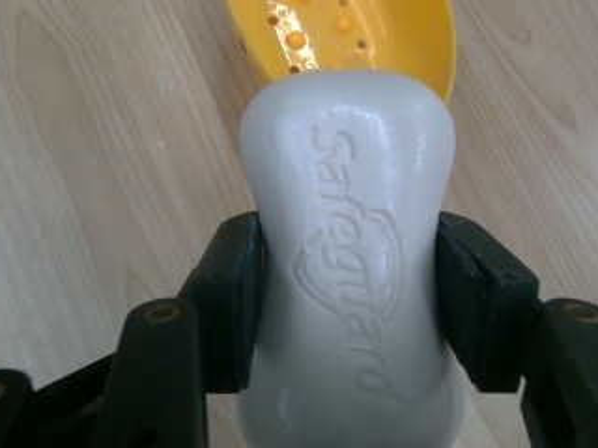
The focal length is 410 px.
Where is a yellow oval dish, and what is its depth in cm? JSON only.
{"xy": [301, 34], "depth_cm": 16.1}
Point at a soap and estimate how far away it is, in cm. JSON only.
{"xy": [348, 131], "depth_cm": 8.2}
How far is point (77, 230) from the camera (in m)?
0.17
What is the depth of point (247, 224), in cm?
9.1
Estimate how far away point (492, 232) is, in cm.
19.0
